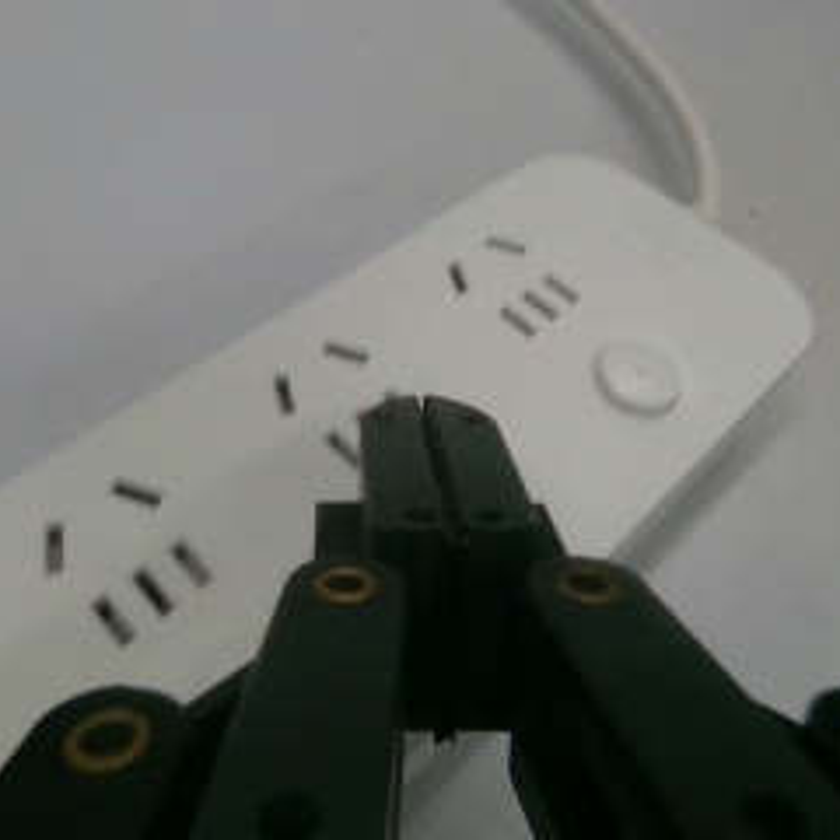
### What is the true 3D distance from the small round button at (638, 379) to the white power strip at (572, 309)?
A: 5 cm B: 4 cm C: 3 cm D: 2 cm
D: 2 cm

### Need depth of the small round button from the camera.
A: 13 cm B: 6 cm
A: 13 cm

